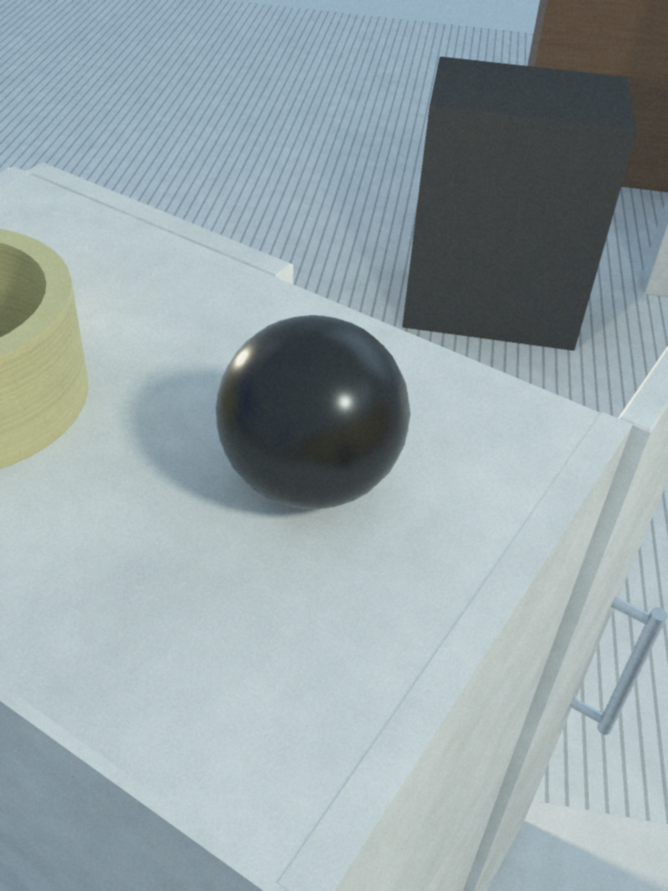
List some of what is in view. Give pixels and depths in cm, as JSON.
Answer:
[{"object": "ball", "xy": [312, 412], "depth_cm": 28.8}]

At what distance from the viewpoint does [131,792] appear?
0.834 ft

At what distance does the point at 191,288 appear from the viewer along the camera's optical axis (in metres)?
0.431

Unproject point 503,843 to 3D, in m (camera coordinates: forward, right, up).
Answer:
(0.758, 0.138, -0.324)

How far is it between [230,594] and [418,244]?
2.217m

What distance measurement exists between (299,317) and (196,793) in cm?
15.1

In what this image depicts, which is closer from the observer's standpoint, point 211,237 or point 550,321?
point 211,237

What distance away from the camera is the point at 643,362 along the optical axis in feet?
8.405

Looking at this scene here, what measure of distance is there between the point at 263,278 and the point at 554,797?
144.3 cm

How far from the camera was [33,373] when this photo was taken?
32.7cm

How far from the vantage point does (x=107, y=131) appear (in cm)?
341.4

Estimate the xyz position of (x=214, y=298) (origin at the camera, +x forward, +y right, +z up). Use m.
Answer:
(0.426, -0.055, 0.067)

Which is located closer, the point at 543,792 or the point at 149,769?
the point at 149,769

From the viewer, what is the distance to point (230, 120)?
3534 millimetres

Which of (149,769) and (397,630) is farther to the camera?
(397,630)

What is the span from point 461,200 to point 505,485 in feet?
6.869

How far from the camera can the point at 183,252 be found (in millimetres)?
452

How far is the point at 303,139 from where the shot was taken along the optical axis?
344.8cm
